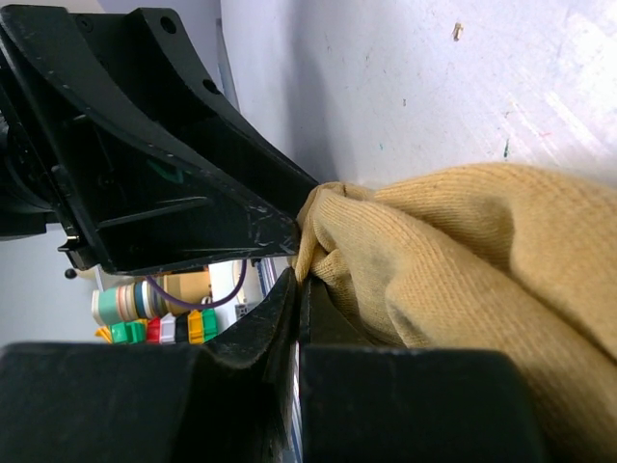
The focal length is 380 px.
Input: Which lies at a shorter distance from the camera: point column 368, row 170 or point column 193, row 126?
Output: point column 368, row 170
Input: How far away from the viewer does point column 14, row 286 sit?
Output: about 2.760 m
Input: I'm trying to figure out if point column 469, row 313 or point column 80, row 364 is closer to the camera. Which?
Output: point column 80, row 364
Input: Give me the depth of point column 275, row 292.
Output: about 0.113 m
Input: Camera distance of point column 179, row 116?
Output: about 0.166 m
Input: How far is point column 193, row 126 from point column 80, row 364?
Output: about 0.147 m
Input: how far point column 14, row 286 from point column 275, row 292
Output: about 3.471 m
